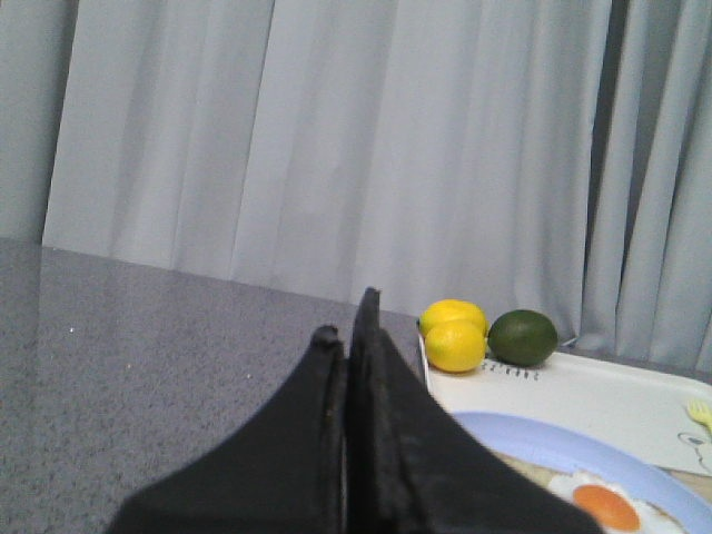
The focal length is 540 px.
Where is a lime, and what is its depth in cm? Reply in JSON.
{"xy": [523, 339], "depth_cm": 64.6}
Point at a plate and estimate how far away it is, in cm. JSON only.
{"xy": [530, 439], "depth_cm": 44.3}
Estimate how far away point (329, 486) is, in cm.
6.9
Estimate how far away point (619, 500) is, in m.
0.340
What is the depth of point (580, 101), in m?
0.749
